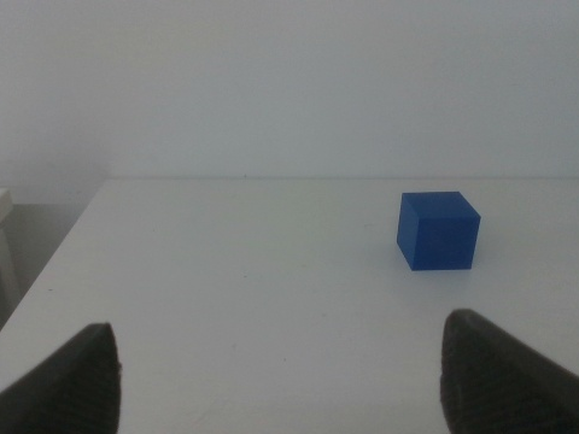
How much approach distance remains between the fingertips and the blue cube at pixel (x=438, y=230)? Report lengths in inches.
Approx. 12.3 inches.
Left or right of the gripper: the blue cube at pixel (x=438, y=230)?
Right.
